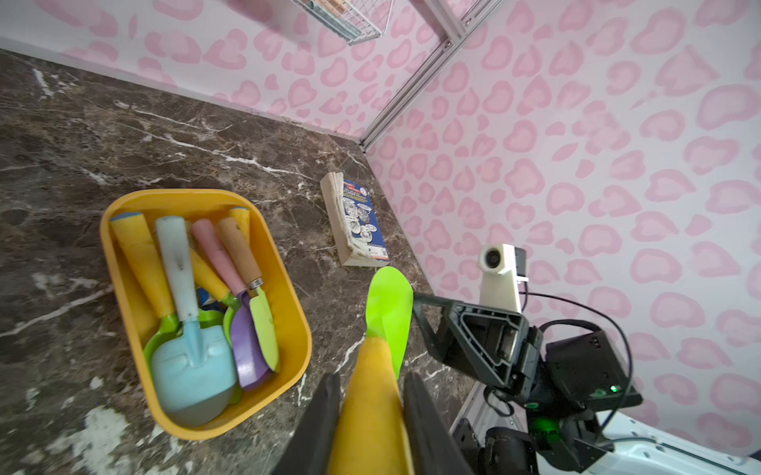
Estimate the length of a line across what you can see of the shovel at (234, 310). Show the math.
Actual size ≈ 19.5 cm
Edge pixels: (206, 219), (258, 384)
Size in the image = √((258 − 206)² + (384 − 219)²) = 173 px
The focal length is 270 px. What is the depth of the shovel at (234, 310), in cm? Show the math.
Distance from the camera = focal length × actual size / size in the image = 270 × 19.5 / 173 = 30.4 cm
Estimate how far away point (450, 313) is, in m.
0.230
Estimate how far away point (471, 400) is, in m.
0.603
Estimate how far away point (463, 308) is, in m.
0.237
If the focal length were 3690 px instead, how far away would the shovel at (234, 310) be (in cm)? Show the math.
Distance from the camera = focal length × actual size / size in the image = 3690 × 19.5 / 173 = 415.9 cm
